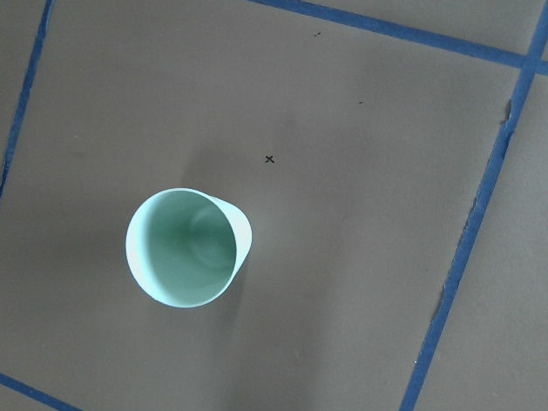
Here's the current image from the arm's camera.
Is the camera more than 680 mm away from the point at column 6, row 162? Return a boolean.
False
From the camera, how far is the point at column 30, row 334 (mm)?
The depth is 370 mm.
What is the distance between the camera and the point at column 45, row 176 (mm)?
Approximately 363 mm.
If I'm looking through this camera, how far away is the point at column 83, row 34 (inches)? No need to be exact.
The camera is 14 in from the point at column 83, row 34.
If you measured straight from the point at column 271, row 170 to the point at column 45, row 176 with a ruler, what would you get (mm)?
I get 207 mm.
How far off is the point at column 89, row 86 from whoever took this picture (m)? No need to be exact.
The camera is 0.35 m from the point at column 89, row 86.
